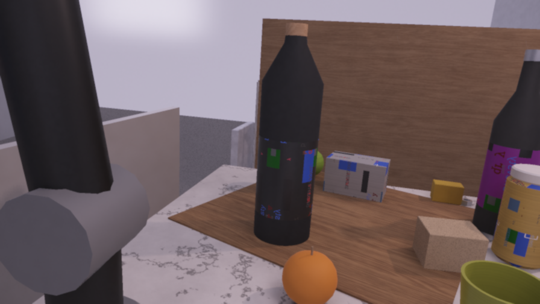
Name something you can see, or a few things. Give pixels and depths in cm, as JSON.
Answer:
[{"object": "bottle", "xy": [510, 142], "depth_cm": 58.1}, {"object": "block", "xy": [446, 192], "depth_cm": 74.8}, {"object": "box", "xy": [356, 175], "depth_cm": 74.3}]

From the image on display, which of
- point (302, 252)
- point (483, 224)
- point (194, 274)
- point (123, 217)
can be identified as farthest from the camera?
point (483, 224)

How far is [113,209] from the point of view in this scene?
0.907 ft

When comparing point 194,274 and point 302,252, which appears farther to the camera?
point 194,274

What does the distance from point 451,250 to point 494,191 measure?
0.608 feet

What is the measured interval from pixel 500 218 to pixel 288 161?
324mm

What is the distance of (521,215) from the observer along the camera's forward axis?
0.510 m

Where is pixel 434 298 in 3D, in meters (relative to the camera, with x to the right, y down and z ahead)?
(0.195, 0.173, 0.439)

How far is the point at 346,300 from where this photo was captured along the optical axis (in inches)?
16.92

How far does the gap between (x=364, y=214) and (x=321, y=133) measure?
570 millimetres

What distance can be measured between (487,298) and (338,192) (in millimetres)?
452

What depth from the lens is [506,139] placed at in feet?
1.921

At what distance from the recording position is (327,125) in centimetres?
120.3

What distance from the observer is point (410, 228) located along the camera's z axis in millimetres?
625

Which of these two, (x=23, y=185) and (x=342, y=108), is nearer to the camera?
(x=23, y=185)

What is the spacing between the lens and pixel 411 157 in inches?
45.83

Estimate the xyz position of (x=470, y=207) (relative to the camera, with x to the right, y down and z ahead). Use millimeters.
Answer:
(405, 112, 746)

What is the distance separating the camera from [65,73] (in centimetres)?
25.0
